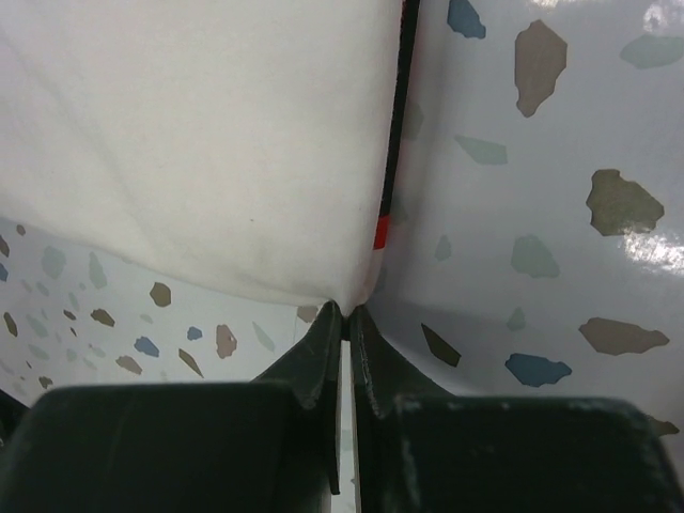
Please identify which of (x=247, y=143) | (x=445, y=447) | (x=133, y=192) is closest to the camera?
(x=445, y=447)

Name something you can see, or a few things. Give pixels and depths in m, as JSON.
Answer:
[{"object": "white shirt", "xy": [192, 139], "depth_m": 0.138}]

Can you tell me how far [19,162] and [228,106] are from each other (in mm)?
126

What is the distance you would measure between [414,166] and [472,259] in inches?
1.30

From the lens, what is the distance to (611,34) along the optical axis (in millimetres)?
93

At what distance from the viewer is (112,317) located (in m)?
0.225

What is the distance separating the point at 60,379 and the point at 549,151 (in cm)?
32.4

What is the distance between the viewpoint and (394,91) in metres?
0.112

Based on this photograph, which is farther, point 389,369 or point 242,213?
point 242,213

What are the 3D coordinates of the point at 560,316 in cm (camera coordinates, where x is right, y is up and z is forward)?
(6.2, -1.6, 12.3)

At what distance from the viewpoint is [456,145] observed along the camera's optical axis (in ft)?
0.381

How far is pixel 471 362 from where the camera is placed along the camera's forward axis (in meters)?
0.142

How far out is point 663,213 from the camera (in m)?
0.102

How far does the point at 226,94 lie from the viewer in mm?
128

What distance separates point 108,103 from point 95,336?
0.148 m

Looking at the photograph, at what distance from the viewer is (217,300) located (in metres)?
0.184

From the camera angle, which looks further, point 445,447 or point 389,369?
point 389,369

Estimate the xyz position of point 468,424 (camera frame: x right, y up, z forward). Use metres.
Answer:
(0.009, -0.012, 0.032)
